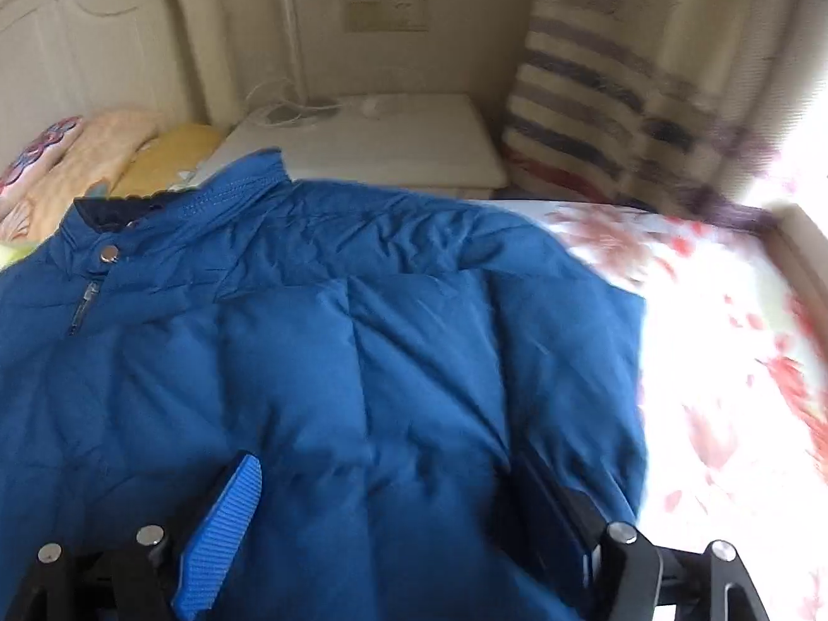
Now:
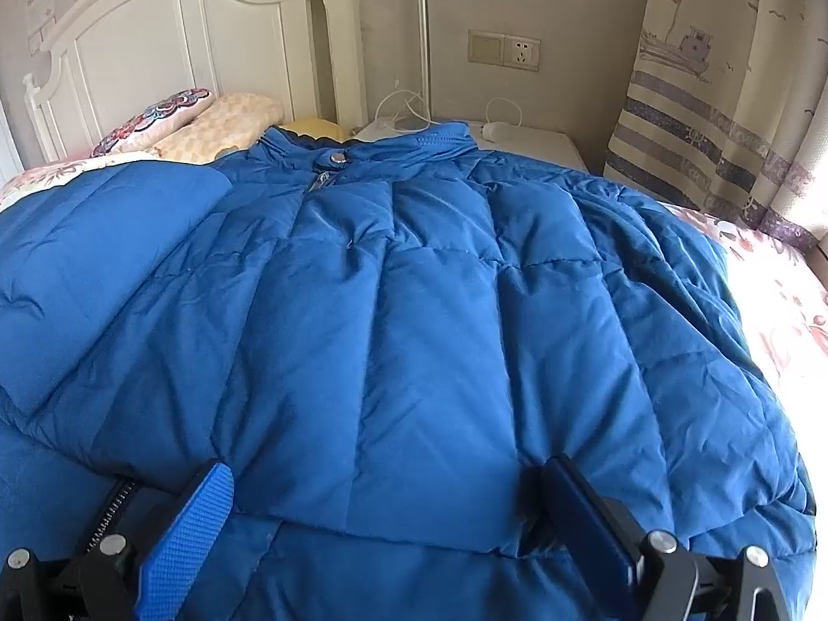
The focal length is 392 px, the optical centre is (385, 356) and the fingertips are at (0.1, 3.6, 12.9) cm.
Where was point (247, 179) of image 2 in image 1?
[32, 300]
